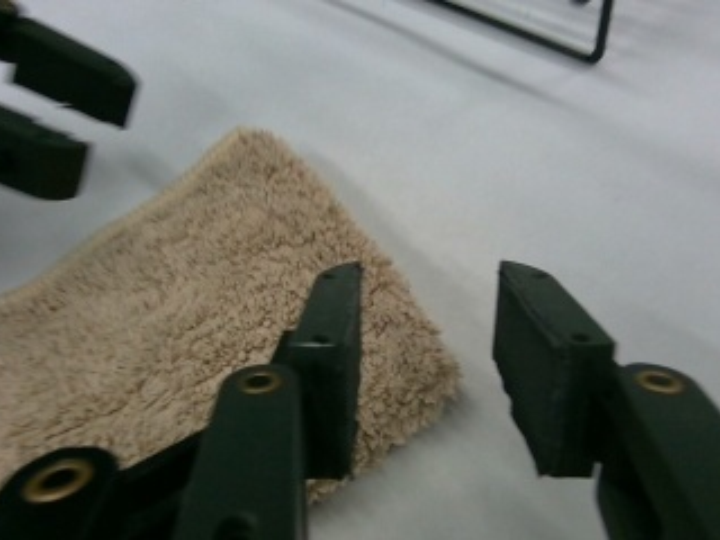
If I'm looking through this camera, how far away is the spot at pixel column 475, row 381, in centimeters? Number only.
13.2
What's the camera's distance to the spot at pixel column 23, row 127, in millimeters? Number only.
145
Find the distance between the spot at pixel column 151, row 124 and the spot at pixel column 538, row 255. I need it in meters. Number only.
0.195
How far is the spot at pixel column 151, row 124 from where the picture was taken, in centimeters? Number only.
24.5
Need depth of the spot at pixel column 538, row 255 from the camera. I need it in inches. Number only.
6.1
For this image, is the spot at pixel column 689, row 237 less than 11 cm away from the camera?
No
